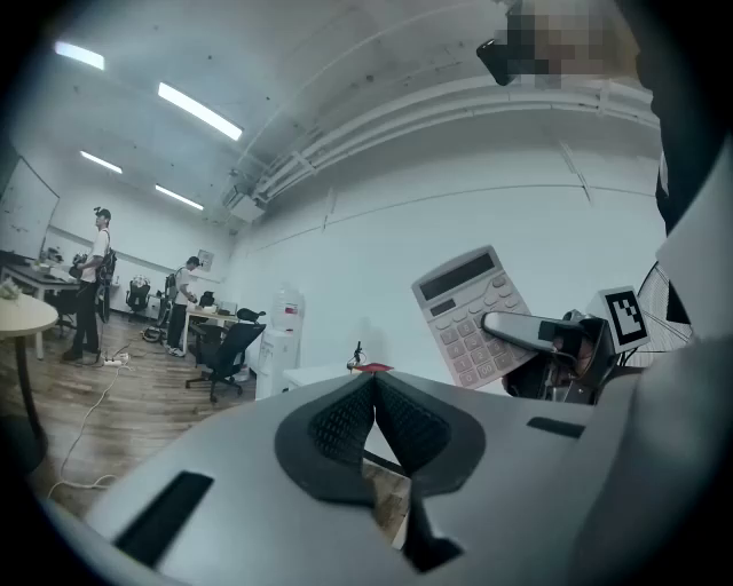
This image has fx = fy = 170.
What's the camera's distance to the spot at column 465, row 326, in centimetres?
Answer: 19.1 centimetres
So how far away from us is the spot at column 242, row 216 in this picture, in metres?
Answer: 3.227 metres
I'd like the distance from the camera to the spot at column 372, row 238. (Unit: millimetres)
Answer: 1547 millimetres
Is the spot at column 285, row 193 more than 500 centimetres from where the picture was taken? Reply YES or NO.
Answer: NO
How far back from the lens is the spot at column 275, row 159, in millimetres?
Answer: 2234 millimetres
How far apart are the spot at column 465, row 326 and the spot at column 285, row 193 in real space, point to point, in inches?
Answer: 160.8 inches
